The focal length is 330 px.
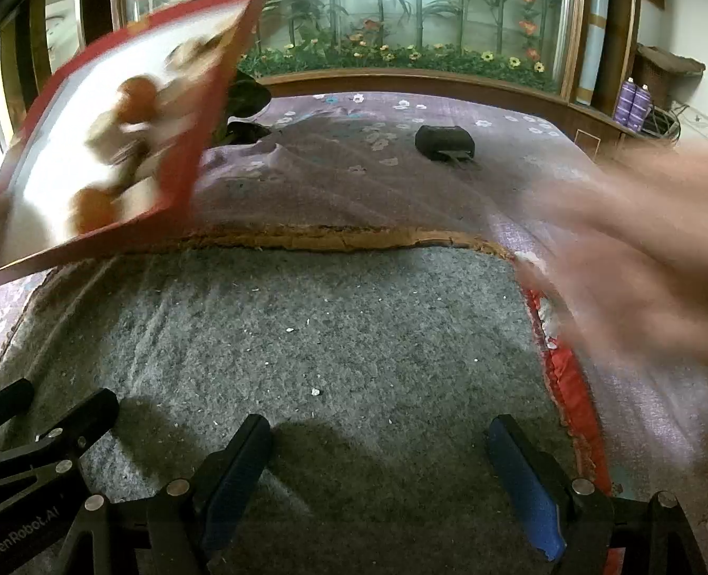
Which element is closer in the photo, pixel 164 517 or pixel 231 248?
pixel 164 517

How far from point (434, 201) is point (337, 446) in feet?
0.607

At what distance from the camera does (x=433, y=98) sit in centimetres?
48.9

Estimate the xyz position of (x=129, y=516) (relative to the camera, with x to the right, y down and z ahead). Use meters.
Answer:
(-0.058, 0.053, 0.051)

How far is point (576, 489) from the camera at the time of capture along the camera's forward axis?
56mm

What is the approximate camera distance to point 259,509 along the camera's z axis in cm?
9.0

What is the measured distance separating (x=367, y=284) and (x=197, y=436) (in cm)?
10.6

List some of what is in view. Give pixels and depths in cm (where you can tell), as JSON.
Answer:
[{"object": "purple flowered cloth", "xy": [477, 183], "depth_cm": 25.5}, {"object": "wooden cabinet", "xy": [425, 75], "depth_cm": 97.9}, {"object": "tray", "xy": [177, 172]}, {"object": "green plant", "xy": [296, 60]}]

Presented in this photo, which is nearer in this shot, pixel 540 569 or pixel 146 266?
pixel 540 569

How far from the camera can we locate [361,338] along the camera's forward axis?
0.140 meters

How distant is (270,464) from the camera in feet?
0.337

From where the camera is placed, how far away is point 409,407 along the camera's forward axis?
11.6 cm

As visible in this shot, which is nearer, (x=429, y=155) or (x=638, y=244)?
(x=638, y=244)

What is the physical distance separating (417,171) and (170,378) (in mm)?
244

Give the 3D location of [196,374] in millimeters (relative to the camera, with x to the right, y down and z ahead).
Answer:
(-72, 37, 131)

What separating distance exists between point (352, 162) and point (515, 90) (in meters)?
1.103

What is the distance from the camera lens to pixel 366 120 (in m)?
0.397

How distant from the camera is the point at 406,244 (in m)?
0.171
